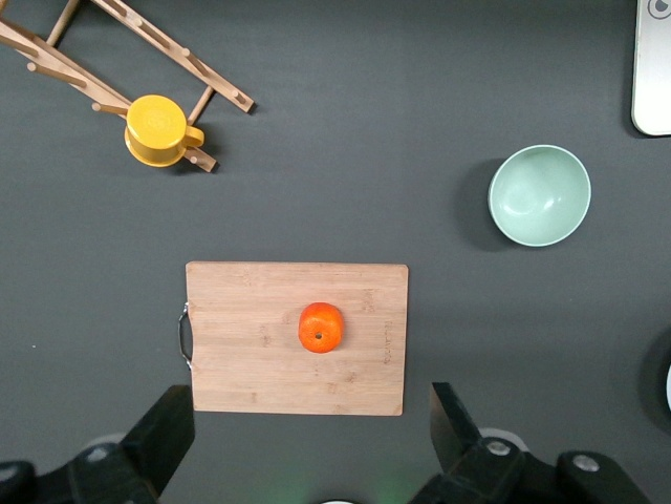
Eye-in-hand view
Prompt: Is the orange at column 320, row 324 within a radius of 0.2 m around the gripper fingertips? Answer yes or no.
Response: no

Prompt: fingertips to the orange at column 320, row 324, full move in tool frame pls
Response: 0.016 m left, then 0.066 m down, then 0.389 m forward

